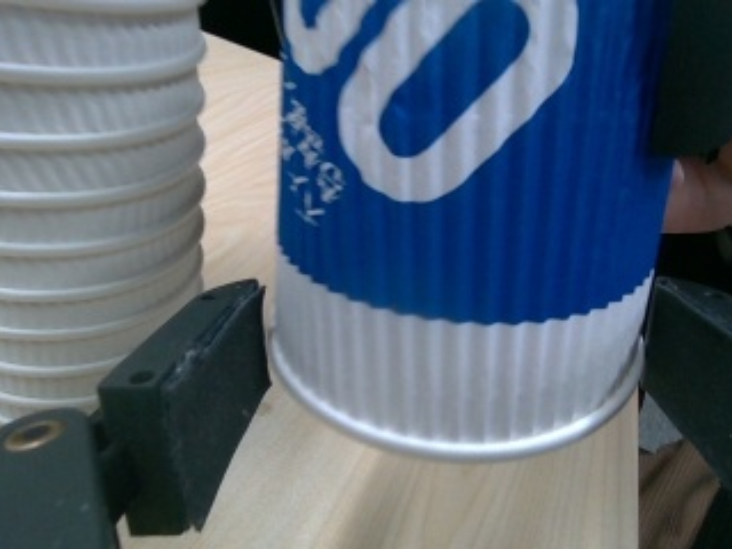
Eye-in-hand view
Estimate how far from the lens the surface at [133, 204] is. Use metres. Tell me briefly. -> The surface at [133, 204] appears at a camera distance of 0.137 meters.
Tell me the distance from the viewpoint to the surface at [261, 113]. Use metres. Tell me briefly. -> The distance between the lens and the surface at [261, 113] is 0.437 meters.
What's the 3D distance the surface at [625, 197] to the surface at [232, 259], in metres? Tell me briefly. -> Measured point to point, the surface at [625, 197] and the surface at [232, 259] are 0.228 meters apart.
